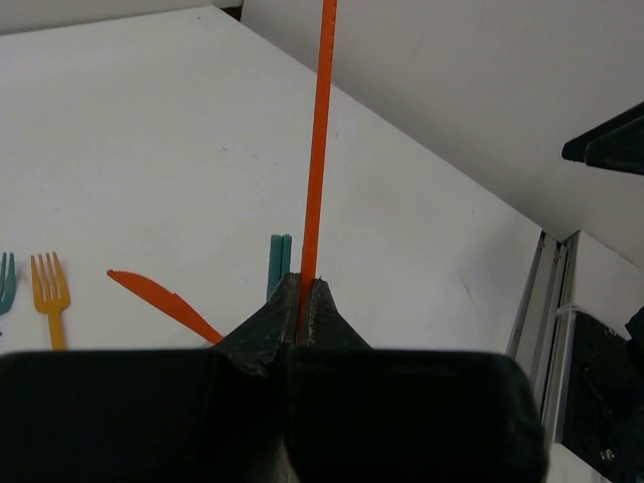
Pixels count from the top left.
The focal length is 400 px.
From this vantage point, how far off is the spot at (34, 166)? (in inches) About 14.7 in from the camera.
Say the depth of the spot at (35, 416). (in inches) Maybe 1.2 in.
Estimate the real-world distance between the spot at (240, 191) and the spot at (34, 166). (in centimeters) The distance is about 19.7 cm.
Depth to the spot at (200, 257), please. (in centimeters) Estimated at 37.2 cm.
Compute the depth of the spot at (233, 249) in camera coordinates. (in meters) Looks like 0.391 m.
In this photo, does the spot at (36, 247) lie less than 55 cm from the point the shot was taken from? Yes.
